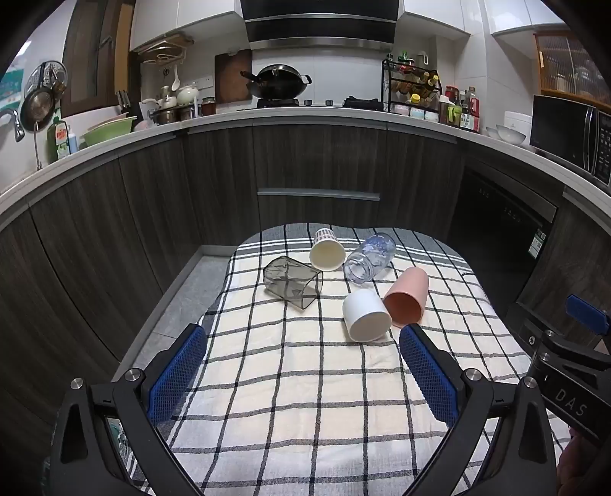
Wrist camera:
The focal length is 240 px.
lens-to-spice rack distance ... 40.7 inches
lens-to-white cup at (x=366, y=315) distance ... 12.5 inches
lens-to-smoky square cup at (x=292, y=281) distance ... 15.7 inches
lens-to-cream paper cup at (x=327, y=250) distance ... 19.0 inches
lens-to-checked cloth distance ... 11.6 inches
lens-to-wok distance ... 36.9 inches
est. distance the spice rack at (x=412, y=88) to the checked cloth at (x=306, y=382) ... 61.9 inches
the smoky square cup at (x=292, y=281) to the white cup at (x=366, y=315) dist ... 5.5 inches
